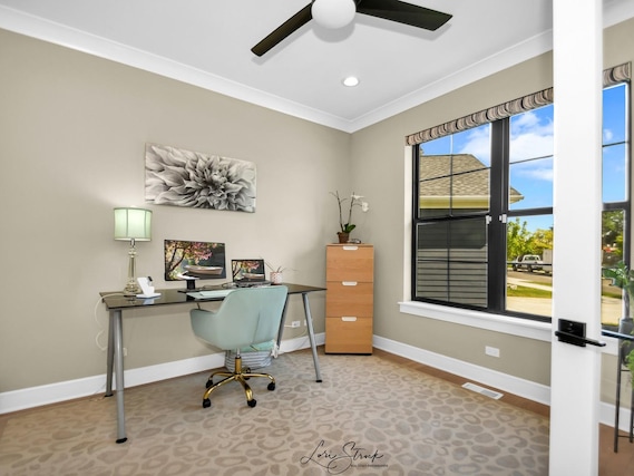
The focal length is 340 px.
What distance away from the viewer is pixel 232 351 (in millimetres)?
3116

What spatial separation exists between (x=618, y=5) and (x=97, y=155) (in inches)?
140

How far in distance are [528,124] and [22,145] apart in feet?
13.0

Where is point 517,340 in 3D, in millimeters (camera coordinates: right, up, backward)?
(1638, -837, -2746)

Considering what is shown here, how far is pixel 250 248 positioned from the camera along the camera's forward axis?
356 cm

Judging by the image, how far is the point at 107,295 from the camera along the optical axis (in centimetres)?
255

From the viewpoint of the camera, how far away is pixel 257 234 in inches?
142

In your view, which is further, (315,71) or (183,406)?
(315,71)

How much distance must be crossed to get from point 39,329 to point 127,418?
945mm

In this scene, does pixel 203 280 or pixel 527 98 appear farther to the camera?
pixel 203 280

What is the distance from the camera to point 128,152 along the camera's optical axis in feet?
9.43

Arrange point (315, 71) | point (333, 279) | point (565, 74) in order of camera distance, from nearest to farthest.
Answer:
point (565, 74), point (315, 71), point (333, 279)

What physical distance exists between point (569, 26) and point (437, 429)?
88.0 inches

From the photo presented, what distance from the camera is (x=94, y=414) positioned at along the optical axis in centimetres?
240

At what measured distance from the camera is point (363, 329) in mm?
3748

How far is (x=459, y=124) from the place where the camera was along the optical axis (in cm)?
316

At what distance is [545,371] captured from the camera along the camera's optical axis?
8.40 feet

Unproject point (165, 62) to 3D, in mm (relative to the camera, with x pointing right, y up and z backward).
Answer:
(-1344, 1552, -3012)

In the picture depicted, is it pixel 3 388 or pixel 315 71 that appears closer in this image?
pixel 3 388

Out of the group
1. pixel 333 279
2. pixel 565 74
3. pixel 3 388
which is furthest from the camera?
pixel 333 279

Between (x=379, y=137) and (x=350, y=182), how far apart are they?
2.26 ft

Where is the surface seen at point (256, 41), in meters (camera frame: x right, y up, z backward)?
(-0.48, 1.58, -2.72)

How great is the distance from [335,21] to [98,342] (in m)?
2.86
